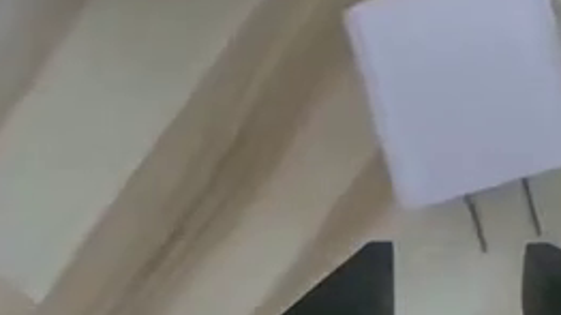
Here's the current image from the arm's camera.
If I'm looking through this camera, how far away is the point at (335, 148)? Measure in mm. The camera is 167 mm from the point at (335, 148).
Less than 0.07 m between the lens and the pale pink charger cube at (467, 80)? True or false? False
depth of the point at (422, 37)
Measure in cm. Close to 13.6 cm.
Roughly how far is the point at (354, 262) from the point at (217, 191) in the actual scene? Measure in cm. About 8.2 cm.
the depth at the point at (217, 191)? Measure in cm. Close to 17.4 cm.
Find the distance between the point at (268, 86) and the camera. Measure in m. I'd say 0.168 m.
